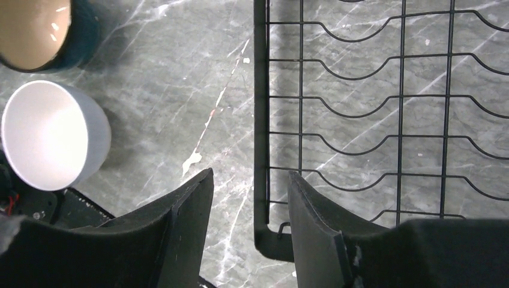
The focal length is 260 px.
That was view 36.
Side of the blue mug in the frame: left.
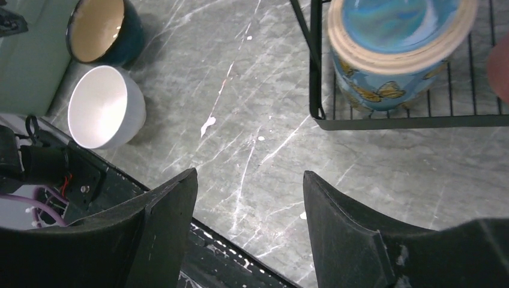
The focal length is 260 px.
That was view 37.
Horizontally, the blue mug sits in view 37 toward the left.
